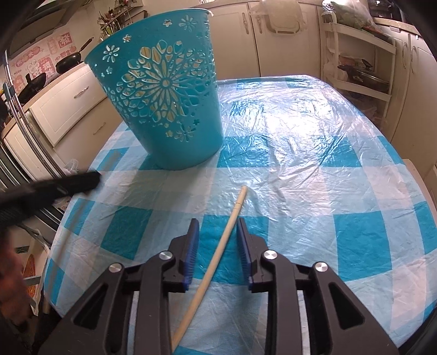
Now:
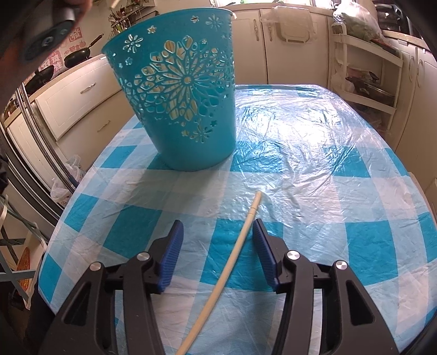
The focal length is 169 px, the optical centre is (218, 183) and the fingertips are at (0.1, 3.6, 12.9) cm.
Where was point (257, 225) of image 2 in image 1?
[239, 222]
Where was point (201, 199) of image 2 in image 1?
[189, 196]
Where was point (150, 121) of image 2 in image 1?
[136, 124]
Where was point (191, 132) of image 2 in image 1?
[175, 132]
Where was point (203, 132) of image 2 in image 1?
[187, 131]
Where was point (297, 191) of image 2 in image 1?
[283, 184]
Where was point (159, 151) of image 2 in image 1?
[148, 152]
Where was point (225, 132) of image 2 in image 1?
[209, 130]
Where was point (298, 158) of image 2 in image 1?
[285, 150]
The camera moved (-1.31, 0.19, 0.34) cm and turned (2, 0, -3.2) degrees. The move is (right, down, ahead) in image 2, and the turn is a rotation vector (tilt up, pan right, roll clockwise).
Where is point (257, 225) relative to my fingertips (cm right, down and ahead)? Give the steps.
In image 1: (239, 222)
Lens distortion: small
With the camera's turn undone = (239, 222) rotated by (-2, 0, 3.2) degrees = (237, 229)
Disparity in x = 237 − 257 = -20 px
Pixels from centre = 237 − 218 = 19 px
Depth = (focal length × move right − pixels from centre × move ahead) / disparity = (169 × (-1.31) − 19 × 0.34) / (-20) = (-221.39 − 6.46) / (-20) = -227.85 / (-20) = 11.4 cm
Right of the camera = (x − centre x) × depth / focal length = (257 − 218) × 11.4 / 169 = 2.6 cm
Down from the camera = (y − centre y) × depth / focal length = (225 − 183) × 11.4 / 169 = 2.8 cm
From the fingertips = (right, down, depth) − fingertips = (2.6, 2.8, 11.4) − (0.1, 3.6, 12.9) = (2.5, -0.8, -1.5) cm
Between the fingers? maybe
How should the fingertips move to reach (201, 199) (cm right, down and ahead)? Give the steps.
In image 1: (189, 196)
Lens distortion: small
With the camera's turn undone = (189, 196) rotated by (-2, 0, 3.2) degrees = (188, 200)
Disparity in x = 188 − 201 = -13 px
Pixels from centre = 188 − 218 = -30 px
Depth = (focal length × move right − pixels from centre × move ahead) / disparity = (169 × (-1.31) − (-30) × 0.34) / (-13) = (-221.39 − (-10.2)) / (-13) = -211.19 / (-13) = 16.2 cm
Right of the camera = (x − centre x) × depth / focal length = (201 − 218) × 16.2 / 169 = -1.6 cm
Down from the camera = (y − centre y) × depth / focal length = (199 − 183) × 16.2 / 169 = 1.5 cm
From the fingertips = (right, down, depth) − fingertips = (-1.6, 1.5, 16.2) − (0.1, 3.6, 12.9) = (-1.7, -2.1, 3.3) cm
Between the fingers? no
